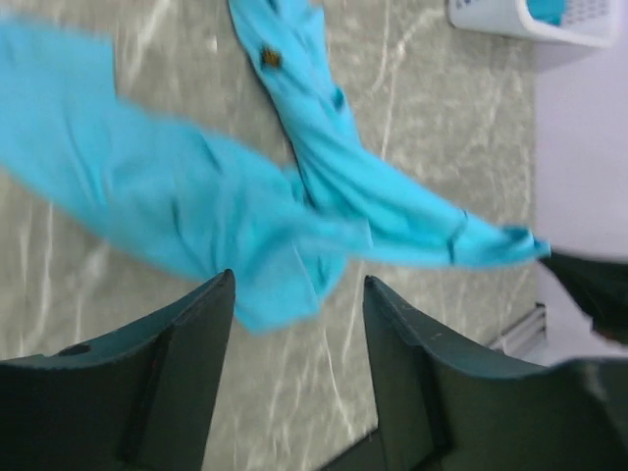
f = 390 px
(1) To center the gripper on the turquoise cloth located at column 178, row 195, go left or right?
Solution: left
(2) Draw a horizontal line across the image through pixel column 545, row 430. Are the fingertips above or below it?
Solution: above
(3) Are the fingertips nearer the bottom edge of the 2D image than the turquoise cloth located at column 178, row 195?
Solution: yes
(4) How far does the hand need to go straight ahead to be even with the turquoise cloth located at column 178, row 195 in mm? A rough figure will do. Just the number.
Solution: 107
